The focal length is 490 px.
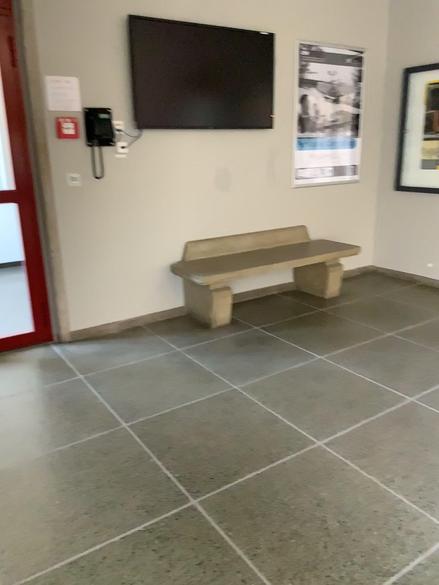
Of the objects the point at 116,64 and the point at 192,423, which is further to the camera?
the point at 116,64

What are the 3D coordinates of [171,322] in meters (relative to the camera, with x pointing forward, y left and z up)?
(3.83, 0.37, -0.28)

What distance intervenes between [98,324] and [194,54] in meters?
2.13

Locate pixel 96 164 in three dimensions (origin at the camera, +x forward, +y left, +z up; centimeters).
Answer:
(343, 86, 85)

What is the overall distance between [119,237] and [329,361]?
177 centimetres

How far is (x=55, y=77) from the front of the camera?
3.15 meters

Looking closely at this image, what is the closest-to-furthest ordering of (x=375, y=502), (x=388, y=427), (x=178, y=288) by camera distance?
(x=375, y=502) → (x=388, y=427) → (x=178, y=288)

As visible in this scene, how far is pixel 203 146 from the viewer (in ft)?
12.7

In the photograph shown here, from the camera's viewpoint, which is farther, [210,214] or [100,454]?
[210,214]

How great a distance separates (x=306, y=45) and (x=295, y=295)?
2.16 metres

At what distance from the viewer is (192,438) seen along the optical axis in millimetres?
2328

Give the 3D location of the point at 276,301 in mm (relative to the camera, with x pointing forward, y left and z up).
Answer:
(4246, -505, -135)

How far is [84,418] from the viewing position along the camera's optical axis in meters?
2.51

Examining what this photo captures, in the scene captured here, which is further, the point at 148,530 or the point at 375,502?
the point at 375,502

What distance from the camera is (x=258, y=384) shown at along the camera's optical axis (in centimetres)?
285

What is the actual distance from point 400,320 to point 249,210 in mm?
1548

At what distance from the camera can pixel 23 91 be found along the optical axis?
9.98 feet

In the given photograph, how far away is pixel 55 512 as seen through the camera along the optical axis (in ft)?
6.13

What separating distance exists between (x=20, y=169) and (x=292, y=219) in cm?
243

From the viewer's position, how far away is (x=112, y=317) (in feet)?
12.4

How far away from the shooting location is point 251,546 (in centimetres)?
170

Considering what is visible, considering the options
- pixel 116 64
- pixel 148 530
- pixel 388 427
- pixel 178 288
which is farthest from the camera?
pixel 178 288

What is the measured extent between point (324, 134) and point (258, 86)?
2.90ft
